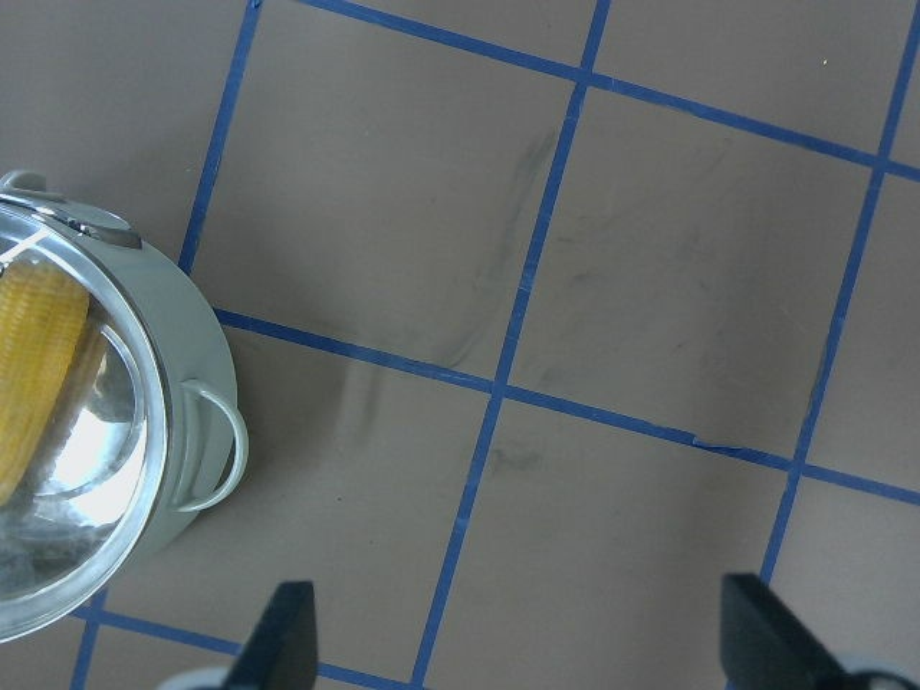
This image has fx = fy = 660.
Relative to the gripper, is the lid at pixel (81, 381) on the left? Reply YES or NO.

YES

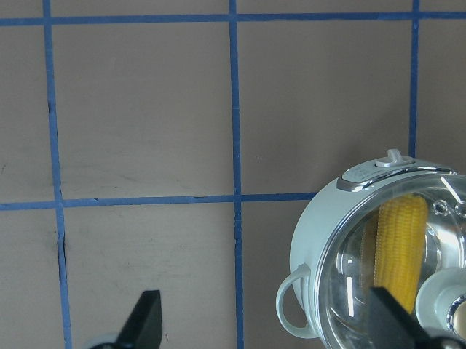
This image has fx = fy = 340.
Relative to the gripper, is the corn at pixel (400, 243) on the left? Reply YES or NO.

NO

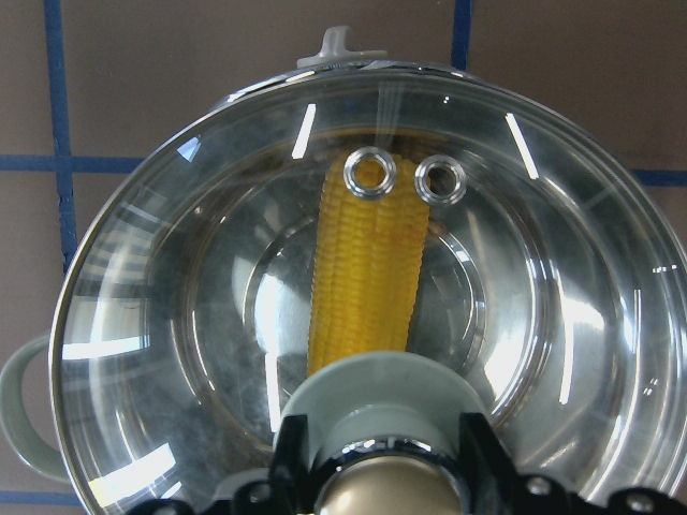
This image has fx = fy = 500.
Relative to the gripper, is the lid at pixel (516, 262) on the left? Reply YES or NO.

NO

